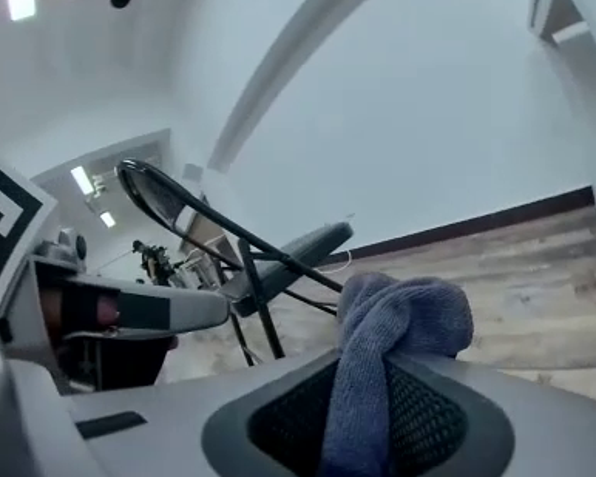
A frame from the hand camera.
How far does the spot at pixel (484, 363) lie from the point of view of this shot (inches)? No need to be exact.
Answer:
15 in
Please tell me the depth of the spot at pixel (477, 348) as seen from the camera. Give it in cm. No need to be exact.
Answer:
43 cm
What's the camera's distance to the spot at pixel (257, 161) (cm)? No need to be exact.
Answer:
210 cm
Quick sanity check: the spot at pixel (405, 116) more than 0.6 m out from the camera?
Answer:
Yep
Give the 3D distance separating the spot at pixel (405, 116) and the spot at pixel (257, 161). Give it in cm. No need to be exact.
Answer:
143 cm
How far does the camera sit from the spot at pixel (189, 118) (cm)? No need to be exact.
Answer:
249 cm
